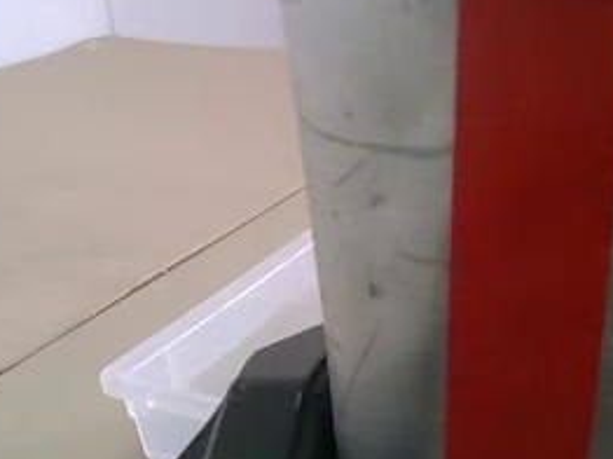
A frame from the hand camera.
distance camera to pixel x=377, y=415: 0.066 meters
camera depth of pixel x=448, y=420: 0.061 meters
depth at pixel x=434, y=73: 0.058 meters
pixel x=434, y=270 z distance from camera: 0.059 meters
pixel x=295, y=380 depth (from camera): 0.078 meters
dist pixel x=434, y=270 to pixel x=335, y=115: 0.012 meters
